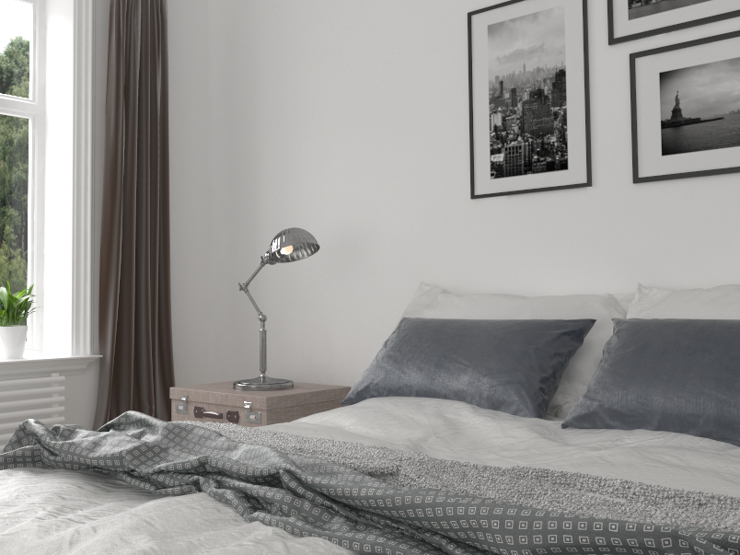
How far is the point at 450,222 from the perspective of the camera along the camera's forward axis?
358 cm

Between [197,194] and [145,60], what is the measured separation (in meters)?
0.79

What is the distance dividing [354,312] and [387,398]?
1103 millimetres

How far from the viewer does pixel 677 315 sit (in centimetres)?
263

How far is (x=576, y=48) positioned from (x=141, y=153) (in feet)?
7.46

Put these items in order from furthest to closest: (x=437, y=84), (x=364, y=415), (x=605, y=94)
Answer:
(x=437, y=84) > (x=605, y=94) > (x=364, y=415)

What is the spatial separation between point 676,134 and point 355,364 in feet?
5.86

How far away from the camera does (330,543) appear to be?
1.38 metres

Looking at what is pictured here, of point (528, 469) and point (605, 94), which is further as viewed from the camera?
point (605, 94)

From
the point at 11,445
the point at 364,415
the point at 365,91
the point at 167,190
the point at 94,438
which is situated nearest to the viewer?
the point at 94,438

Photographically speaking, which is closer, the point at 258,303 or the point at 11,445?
the point at 11,445

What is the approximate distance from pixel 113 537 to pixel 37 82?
342 centimetres

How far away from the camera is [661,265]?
2.97m

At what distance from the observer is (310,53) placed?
415cm

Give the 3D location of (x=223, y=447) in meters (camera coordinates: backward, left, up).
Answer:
(-1.99, 0.36, -0.41)

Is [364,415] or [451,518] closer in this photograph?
[451,518]

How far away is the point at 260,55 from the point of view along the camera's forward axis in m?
4.40

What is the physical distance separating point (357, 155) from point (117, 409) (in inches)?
69.0

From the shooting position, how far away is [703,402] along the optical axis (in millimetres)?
2196

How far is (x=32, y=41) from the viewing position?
424 centimetres

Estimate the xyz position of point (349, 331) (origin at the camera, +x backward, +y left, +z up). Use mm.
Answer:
(-3951, 101, -262)

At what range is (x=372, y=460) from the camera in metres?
1.80

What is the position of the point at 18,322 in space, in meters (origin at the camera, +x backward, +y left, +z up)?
(-3.94, 1.71, -0.22)
